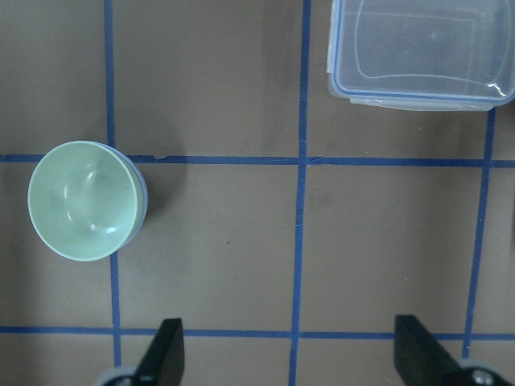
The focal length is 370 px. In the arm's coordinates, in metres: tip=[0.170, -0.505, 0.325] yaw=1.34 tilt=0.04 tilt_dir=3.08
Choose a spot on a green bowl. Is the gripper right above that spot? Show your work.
Green bowl: at (86, 197)
Where the gripper would land: (270, 218)
Error right in the picture ≈ -0.238 m
Error up in the picture ≈ 0.033 m
Picture right, in the arm's axes = (cos(yaw), sin(yaw)) = (cos(1.34), sin(1.34)) = (0.229, 0.973)
Picture up, in the arm's axes = (-sin(yaw), cos(yaw)) = (-0.973, 0.229)
Move = error right × picture right + error up × picture up = -0.238 × (0.229, 0.973) + 0.033 × (-0.973, 0.229) = (-0.087, -0.224) m
New position = tip + move = (0.170, -0.505) + (-0.087, -0.224) = (0.083, -0.729) m
Distance to move = √((-0.087)² + (-0.224)²) = 0.240 m
Lined up (within 0.02 m)? 0.240 ≥ 0.02, so no
